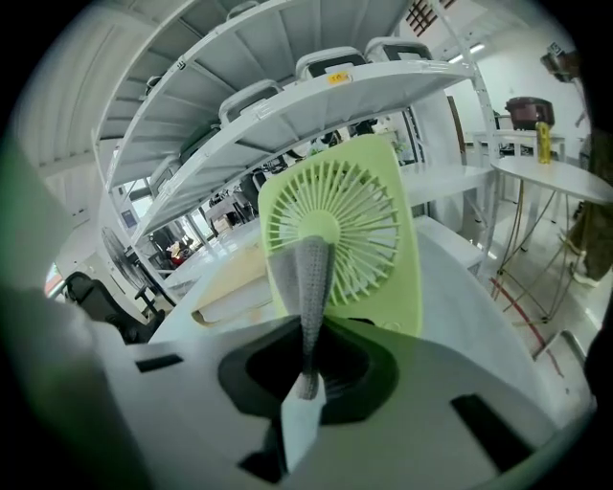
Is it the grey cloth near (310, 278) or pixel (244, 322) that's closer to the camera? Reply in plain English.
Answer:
Comparing how far the grey cloth near (310, 278) and pixel (244, 322) are from the camera, the nearer is the grey cloth near (310, 278).
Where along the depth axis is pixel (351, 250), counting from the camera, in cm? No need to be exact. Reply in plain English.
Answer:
The camera depth at pixel (351, 250) is 10 centimeters.
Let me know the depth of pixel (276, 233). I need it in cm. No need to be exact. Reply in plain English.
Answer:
The distance from the camera to pixel (276, 233) is 13 centimeters.
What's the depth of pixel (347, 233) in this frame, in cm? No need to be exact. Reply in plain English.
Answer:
The distance between the lens and pixel (347, 233) is 10 centimeters.
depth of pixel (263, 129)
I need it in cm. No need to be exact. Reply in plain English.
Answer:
From the viewpoint of this photo, pixel (263, 129) is 44 centimeters away.
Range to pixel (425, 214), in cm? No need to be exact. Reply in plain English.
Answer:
Measured from the camera, pixel (425, 214) is 100 centimeters away.
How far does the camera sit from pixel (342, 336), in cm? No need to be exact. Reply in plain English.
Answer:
Along the camera's viewing axis, pixel (342, 336) is 7 centimeters out.
